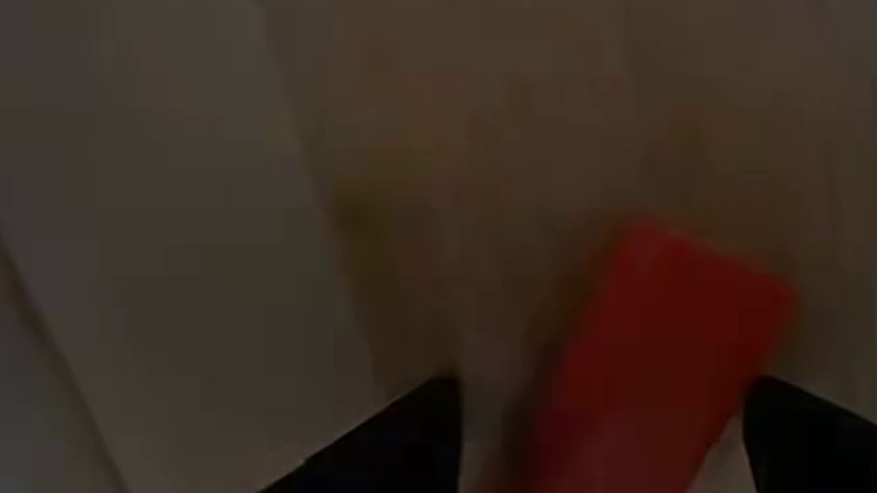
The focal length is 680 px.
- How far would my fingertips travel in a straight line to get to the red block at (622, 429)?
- Approx. 0.2 in.
